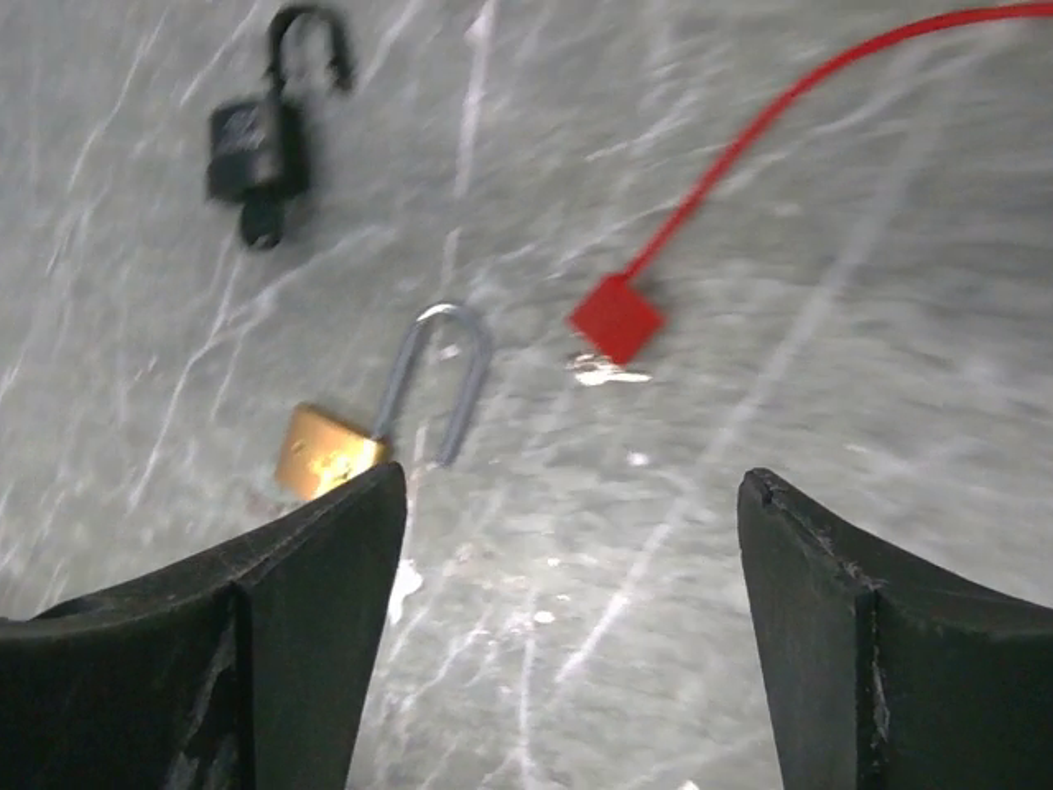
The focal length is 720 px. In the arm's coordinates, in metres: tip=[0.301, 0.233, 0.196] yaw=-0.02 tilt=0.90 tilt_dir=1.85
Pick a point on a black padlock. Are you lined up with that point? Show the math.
Black padlock: pixel (260, 152)
Going straight down, the gripper lands at: (733, 421)
Offset right in the picture: about -0.238 m
Offset up in the picture: about 0.135 m
Picture right, in the arm's axes = (cos(yaw), sin(yaw)) = (cos(-0.02), sin(-0.02)) = (1.000, -0.020)
Picture up, in the arm's axes = (-sin(yaw), cos(yaw)) = (0.020, 1.000)
Move = offset right * picture right + offset up * picture up = -0.238 * (1.000, -0.020) + 0.135 * (0.020, 1.000) = (-0.235, 0.140) m
Target = tip + move = (0.301, 0.233) + (-0.235, 0.140) = (0.066, 0.373) m
Distance to move = sqrt((-0.235)^2 + 0.140^2) = 0.274 m
Lined up (within 0.02 m)? 0.274 >= 0.02, so no
